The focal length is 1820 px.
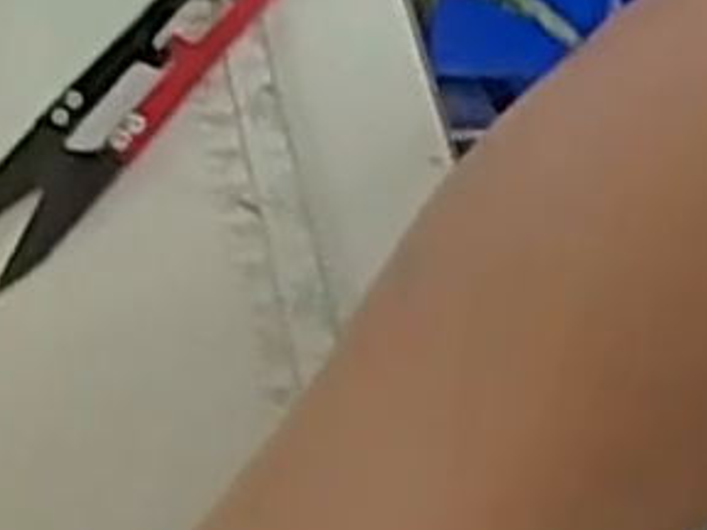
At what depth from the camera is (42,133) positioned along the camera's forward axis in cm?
37.2

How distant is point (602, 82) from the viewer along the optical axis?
0.976ft

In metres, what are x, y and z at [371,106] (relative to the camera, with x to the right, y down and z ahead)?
(0.004, -0.033, 0.392)

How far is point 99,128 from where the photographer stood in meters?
0.367

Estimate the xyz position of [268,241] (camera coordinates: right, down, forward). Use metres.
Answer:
(-0.017, -0.005, 0.357)

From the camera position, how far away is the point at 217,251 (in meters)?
0.357

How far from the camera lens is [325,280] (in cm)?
35.4

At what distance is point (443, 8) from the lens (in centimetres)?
45.5

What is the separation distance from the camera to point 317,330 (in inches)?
13.53

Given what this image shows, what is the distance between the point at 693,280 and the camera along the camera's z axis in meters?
0.276

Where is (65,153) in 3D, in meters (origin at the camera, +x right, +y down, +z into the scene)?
(-0.058, -0.023, 0.367)

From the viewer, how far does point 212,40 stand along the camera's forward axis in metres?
0.398

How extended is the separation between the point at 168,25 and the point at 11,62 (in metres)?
0.036
